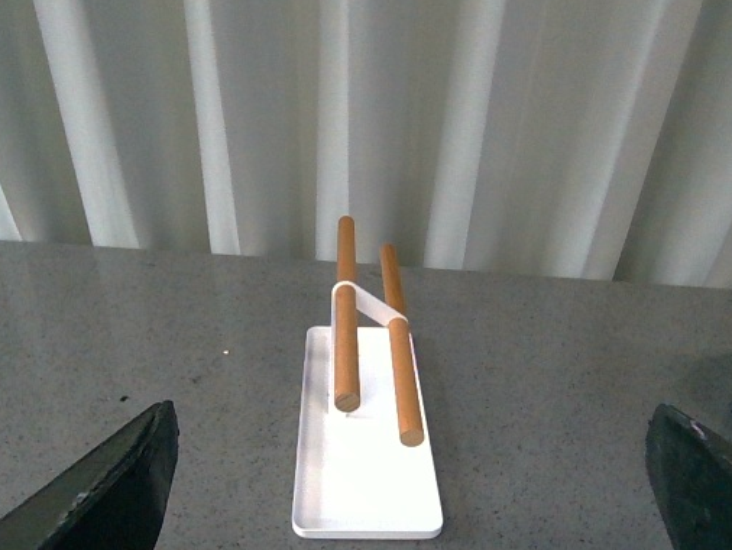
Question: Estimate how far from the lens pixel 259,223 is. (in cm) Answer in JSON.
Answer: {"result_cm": 73.3}

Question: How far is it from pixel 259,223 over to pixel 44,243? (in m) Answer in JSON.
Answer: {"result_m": 0.291}

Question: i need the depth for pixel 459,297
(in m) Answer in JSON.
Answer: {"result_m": 0.685}

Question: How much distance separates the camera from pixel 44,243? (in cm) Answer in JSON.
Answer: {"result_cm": 75.1}

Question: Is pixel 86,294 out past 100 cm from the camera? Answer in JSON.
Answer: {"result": false}

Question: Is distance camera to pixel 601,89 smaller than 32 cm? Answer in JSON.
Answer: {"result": false}

